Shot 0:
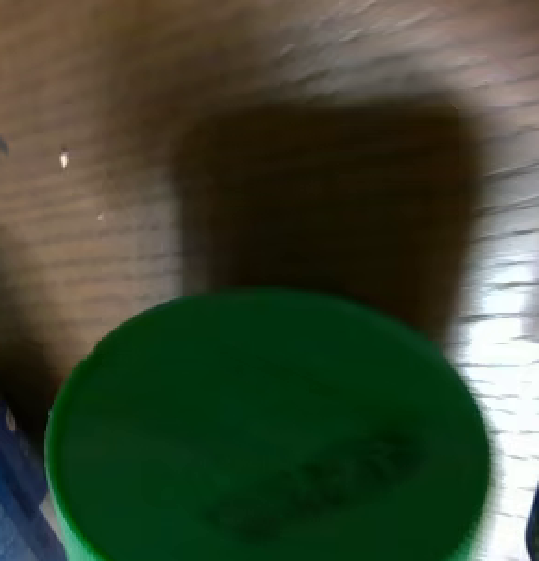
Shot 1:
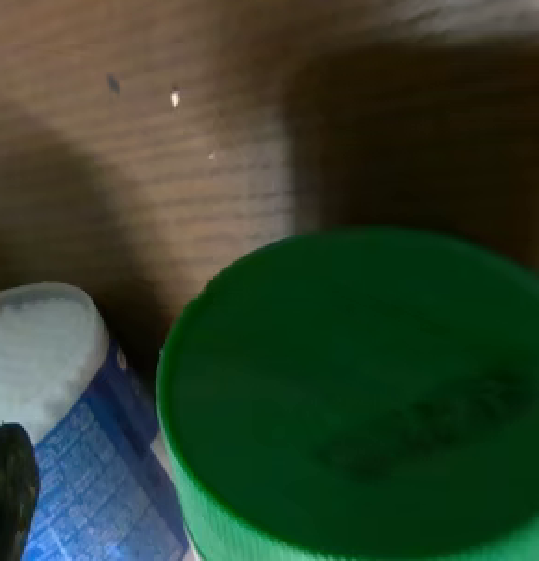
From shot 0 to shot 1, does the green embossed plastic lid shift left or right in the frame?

right

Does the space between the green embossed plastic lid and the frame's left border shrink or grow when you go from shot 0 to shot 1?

grow

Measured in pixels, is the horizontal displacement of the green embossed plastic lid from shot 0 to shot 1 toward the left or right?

right

